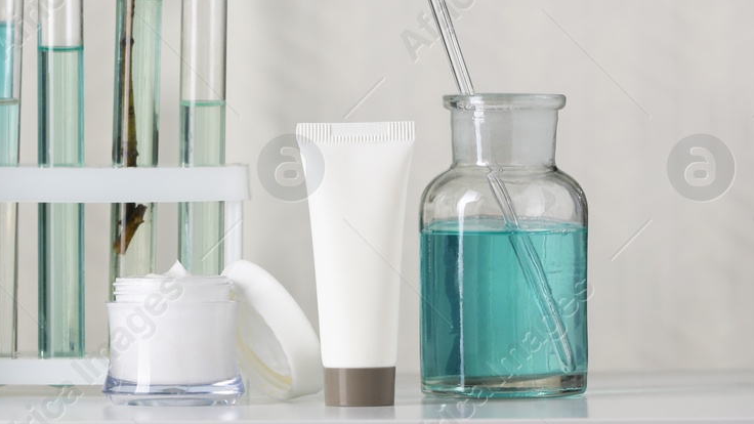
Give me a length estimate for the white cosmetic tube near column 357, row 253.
97 mm
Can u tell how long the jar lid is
53 mm
